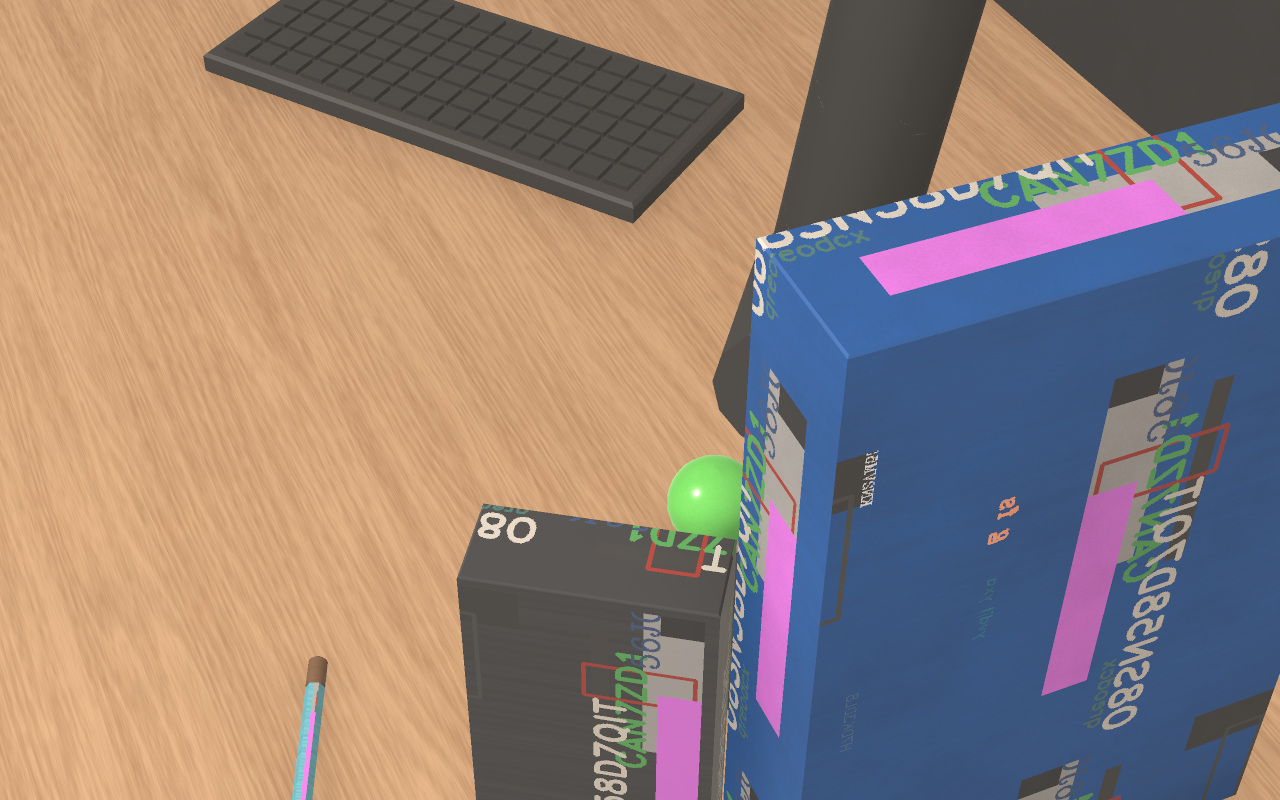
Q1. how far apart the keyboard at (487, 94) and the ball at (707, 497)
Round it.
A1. 37cm

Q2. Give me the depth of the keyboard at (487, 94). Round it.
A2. 112cm

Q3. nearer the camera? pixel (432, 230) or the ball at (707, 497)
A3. the ball at (707, 497)

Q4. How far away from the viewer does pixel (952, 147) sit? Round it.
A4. 111cm

